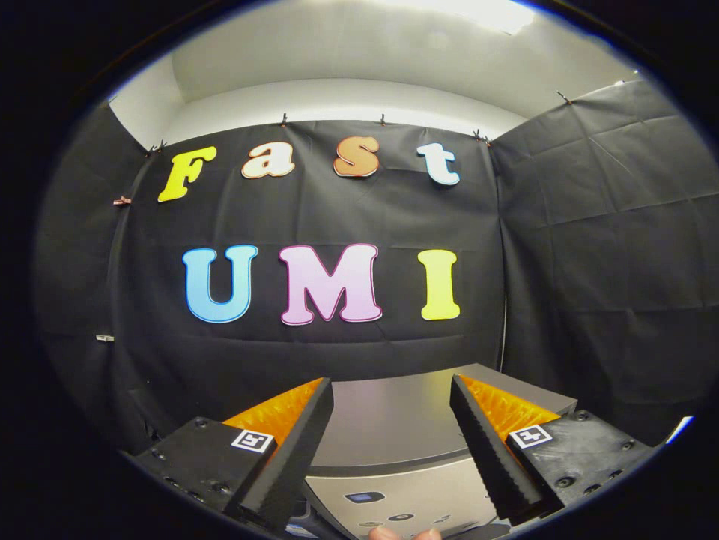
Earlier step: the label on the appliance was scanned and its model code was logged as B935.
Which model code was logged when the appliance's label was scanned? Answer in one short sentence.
The logged model code was B935.
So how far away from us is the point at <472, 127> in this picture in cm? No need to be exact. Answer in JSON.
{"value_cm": 120}
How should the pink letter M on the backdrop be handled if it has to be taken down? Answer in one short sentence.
Peel it away slowly and hold it flat so it doesn't bend or tear.
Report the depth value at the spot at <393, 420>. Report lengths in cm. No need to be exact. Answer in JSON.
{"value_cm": 29}
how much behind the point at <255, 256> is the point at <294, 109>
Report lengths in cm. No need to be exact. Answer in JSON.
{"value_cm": 25}
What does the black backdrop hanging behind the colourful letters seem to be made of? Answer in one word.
Fabric
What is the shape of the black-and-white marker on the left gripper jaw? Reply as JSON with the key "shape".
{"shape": "square"}
